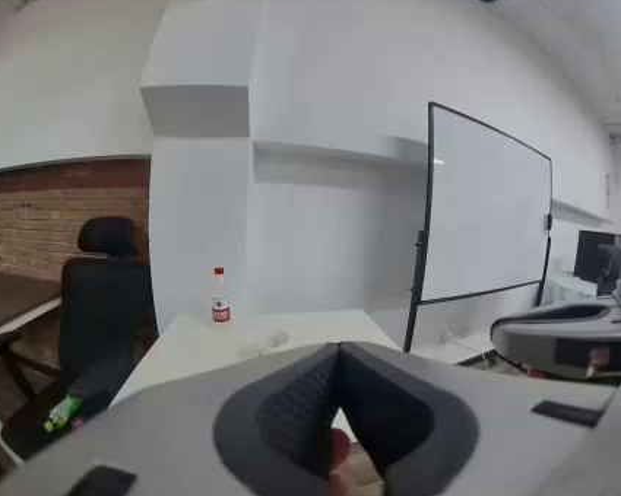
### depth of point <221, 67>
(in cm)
57 cm

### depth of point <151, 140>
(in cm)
74 cm

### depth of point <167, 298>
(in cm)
81 cm

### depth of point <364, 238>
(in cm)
111 cm

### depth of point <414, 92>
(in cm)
88 cm

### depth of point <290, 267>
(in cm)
106 cm

